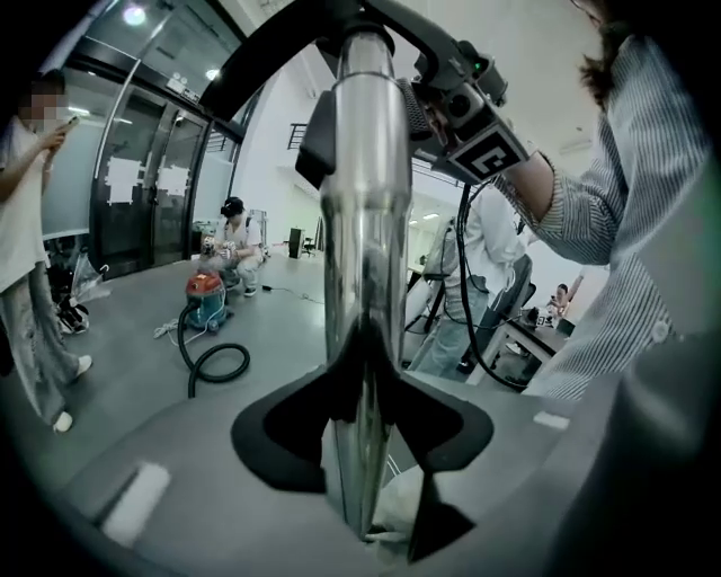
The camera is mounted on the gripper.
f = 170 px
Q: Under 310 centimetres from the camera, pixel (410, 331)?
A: yes
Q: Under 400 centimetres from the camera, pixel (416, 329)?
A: yes
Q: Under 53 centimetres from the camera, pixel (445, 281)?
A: no
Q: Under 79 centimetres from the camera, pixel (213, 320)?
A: no
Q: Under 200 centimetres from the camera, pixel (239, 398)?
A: yes
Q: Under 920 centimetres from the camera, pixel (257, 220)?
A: yes
